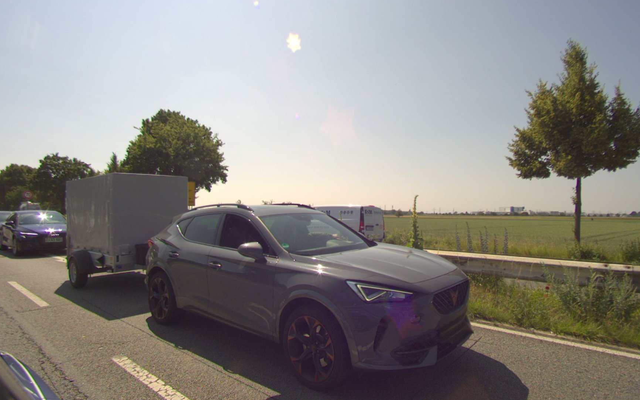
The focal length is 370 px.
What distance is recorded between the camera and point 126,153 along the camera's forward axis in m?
39.6

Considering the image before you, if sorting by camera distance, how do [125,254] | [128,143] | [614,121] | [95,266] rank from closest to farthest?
[125,254] → [95,266] → [614,121] → [128,143]

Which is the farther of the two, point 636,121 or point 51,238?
point 636,121

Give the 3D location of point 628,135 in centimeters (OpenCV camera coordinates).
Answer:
(1288, -260, 1523)

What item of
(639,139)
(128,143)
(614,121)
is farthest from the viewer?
(128,143)

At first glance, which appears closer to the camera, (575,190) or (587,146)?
(587,146)

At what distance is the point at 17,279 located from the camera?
8064 mm

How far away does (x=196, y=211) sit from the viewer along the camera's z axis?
4929 millimetres

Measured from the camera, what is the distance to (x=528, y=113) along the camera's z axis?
1850 centimetres

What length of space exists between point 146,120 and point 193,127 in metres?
4.75

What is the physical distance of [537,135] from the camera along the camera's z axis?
702 inches

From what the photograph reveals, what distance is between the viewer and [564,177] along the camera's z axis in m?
16.0

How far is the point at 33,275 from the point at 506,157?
781 inches

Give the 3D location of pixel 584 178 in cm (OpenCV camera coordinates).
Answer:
(1160, -92, 1600)

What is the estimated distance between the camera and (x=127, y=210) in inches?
255

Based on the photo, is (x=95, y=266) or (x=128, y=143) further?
(x=128, y=143)

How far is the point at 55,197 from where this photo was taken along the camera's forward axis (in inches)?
2826

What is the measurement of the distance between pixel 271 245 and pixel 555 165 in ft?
55.3

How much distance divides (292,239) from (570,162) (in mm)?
15576

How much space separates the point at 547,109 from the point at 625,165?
4.43 meters

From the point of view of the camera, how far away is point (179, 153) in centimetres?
3520

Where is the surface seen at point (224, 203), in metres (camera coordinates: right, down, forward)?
(-1.08, 0.04, 4.20)

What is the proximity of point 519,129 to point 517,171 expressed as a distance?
2.02 meters
